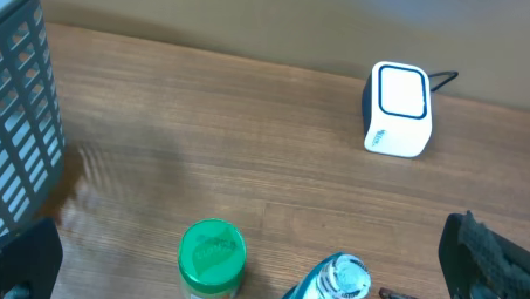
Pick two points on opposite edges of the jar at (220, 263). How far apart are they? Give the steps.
Real span ≈ 6.3 cm
Endpoints: (178, 263), (245, 263)
Apparent span = 245 − 178 = 67 px
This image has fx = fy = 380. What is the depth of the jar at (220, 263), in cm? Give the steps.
Depth = focal length × real span ÷ apparent span = 380 × 6.3 ÷ 67 = 35.7 cm
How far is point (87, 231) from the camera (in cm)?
44.8
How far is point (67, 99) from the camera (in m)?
0.59
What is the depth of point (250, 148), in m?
0.56
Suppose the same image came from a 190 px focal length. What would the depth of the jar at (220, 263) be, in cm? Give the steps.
Depth = focal length × real span ÷ apparent span = 190 × 6.3 ÷ 67 = 17.9 cm
